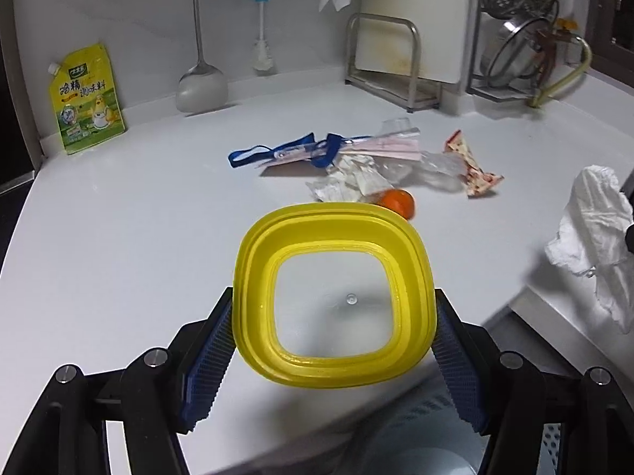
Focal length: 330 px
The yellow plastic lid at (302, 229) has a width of 7 centimetres.
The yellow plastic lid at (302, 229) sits 13 centimetres from the camera.
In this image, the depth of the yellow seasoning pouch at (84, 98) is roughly 43 centimetres.
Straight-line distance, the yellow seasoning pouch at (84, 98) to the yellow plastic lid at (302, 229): 56 centimetres.
